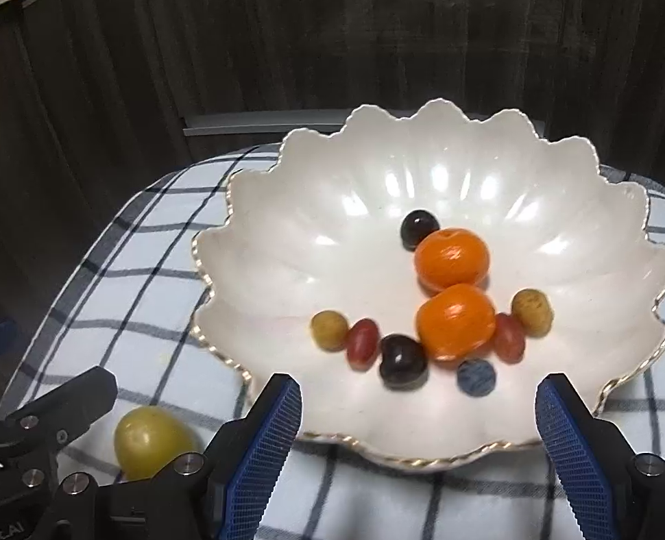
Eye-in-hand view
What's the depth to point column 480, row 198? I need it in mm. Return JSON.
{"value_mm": 314}
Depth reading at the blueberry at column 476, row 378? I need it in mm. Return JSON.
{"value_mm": 212}
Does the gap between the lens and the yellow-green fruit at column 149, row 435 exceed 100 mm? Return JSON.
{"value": true}
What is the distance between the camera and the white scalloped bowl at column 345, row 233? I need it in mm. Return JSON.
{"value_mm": 321}
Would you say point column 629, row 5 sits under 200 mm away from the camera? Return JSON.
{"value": false}
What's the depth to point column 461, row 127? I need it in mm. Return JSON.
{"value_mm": 319}
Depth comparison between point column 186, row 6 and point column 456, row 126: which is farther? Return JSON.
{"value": "point column 186, row 6"}
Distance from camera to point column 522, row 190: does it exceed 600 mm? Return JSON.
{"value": false}
